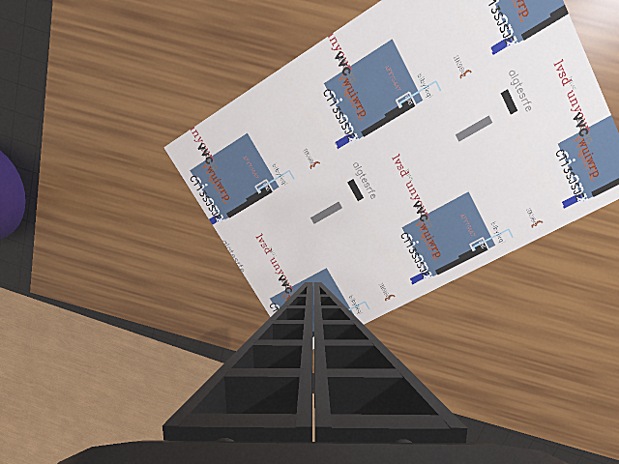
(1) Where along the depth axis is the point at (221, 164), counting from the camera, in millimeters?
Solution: ~211 millimeters
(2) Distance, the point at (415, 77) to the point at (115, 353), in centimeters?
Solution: ~139.9 centimeters
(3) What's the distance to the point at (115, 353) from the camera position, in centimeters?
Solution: ~108.9 centimeters
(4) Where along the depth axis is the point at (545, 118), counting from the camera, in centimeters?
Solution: ~19.0 centimeters
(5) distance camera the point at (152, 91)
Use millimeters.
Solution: ~206 millimeters
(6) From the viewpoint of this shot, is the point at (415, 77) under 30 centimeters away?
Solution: Yes
